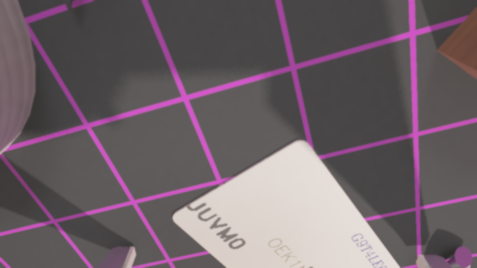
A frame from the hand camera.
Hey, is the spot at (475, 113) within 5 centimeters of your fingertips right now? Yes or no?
no
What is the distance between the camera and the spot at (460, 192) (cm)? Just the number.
10.8
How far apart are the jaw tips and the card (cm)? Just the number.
1.6
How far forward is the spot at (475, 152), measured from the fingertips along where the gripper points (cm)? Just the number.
0.5
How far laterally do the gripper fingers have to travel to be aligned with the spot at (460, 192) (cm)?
6.1 to the right
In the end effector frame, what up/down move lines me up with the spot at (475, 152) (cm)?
4.3 up
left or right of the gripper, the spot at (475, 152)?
right
